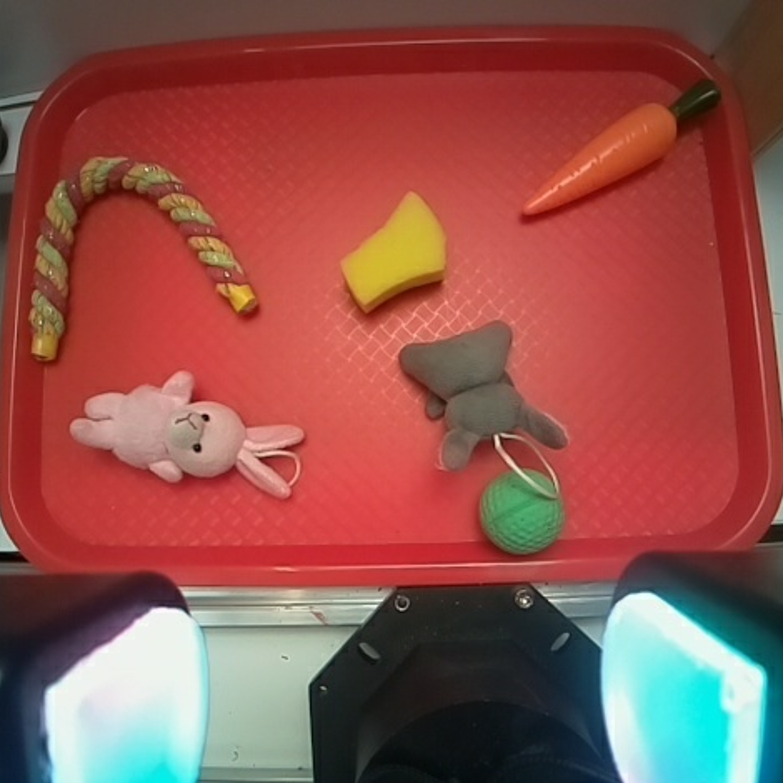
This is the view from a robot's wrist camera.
<question>gripper aperture needed for the carrot?
A. 29 millimeters
B. 15 millimeters</question>
<answer>A</answer>
